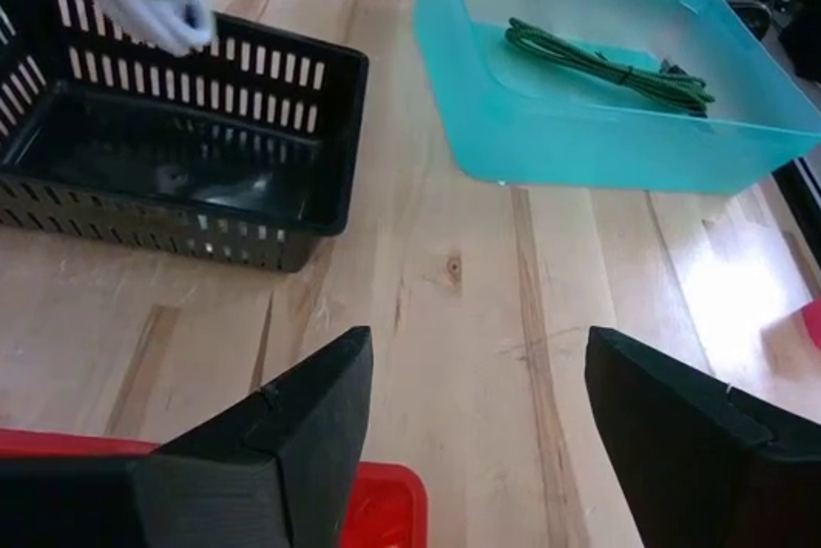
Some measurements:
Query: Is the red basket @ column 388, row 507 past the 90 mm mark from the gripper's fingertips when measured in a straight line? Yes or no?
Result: no
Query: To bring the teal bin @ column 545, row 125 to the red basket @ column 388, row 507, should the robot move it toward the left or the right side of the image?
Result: left
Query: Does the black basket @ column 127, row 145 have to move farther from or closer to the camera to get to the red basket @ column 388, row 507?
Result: closer
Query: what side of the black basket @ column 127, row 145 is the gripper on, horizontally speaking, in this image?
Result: right
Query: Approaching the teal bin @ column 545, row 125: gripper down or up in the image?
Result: up
